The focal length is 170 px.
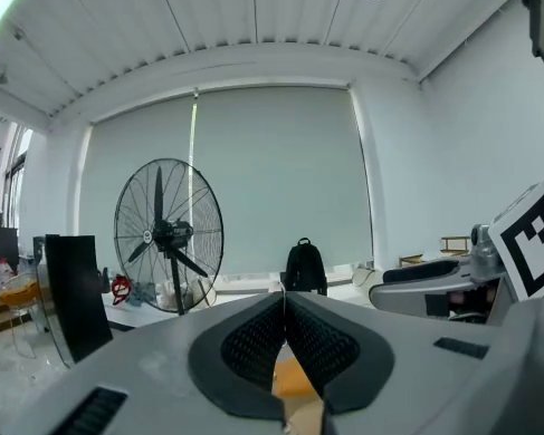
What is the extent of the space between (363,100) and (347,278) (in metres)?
1.785

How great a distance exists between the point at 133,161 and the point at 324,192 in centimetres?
195.9

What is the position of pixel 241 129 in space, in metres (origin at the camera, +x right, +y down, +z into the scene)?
(-0.290, -0.824, 1.466)

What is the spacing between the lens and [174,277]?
2.681ft

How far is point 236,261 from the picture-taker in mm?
1416

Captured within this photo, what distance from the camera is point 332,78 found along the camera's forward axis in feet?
4.614

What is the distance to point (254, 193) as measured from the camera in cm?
144.1

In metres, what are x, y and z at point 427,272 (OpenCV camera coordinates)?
(0.194, 0.072, 0.160)

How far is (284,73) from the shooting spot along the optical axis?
1371 mm

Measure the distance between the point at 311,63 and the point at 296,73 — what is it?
0.589 feet

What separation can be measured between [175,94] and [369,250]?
2.559m

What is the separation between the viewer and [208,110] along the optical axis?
147.4cm

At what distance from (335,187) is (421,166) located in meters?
0.945

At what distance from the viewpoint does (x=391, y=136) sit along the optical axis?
4.238 feet

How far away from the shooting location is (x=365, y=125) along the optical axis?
137.2 cm

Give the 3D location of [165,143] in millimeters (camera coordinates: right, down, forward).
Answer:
(-1071, -733, 1458)

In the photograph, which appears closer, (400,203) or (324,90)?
(400,203)

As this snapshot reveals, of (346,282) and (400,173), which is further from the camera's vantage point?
(346,282)

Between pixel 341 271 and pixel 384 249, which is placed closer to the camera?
pixel 384 249

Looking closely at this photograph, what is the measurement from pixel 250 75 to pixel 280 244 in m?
1.692

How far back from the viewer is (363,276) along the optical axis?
4.199 ft
